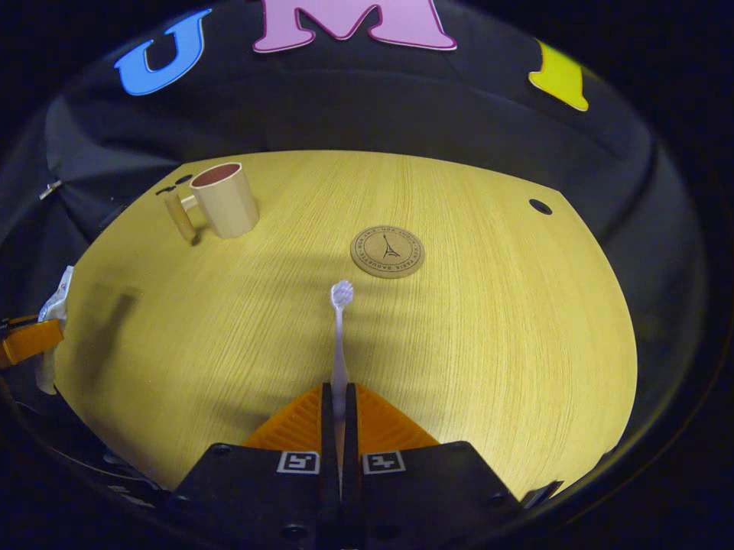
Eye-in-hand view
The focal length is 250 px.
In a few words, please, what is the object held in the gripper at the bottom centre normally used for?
Brushing teeth

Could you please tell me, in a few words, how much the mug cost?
Sorry, the photo can't show its price.

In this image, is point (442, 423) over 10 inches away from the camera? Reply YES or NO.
NO

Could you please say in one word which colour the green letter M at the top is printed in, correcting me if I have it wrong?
Pink

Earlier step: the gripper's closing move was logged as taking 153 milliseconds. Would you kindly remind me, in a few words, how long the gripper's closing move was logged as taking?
153 milliseconds

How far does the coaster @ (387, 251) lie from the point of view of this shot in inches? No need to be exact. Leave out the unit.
12

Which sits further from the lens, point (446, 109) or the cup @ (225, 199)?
point (446, 109)

